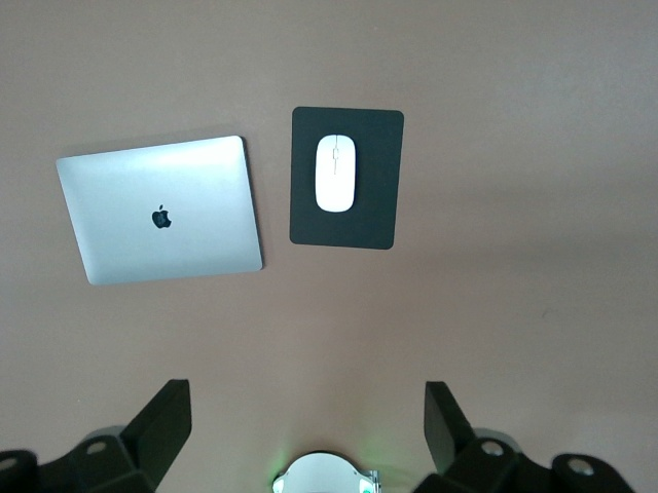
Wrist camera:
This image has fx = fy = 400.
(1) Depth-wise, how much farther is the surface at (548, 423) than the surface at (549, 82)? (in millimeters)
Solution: 133 mm
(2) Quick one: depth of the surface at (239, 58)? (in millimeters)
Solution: 574 mm
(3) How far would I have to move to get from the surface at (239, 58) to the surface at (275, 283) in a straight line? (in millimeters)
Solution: 346 mm
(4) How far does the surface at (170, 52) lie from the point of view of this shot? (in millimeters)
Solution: 577 mm
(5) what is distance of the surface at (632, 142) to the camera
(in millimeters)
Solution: 570 mm
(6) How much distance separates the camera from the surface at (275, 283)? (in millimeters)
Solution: 656 mm
